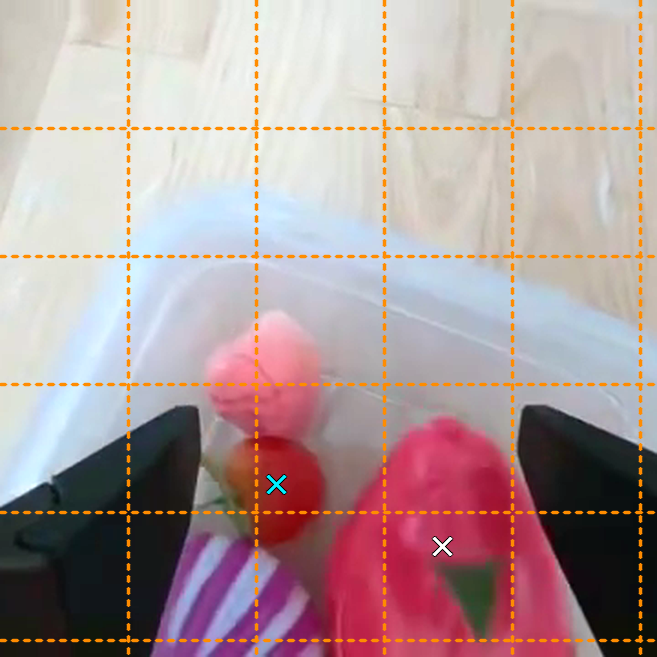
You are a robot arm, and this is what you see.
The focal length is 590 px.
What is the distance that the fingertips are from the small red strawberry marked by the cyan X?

33 mm.

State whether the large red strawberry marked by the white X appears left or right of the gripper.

Right.

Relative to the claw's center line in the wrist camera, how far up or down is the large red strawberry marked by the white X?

26 mm down.

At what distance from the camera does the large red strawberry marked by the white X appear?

120 mm.

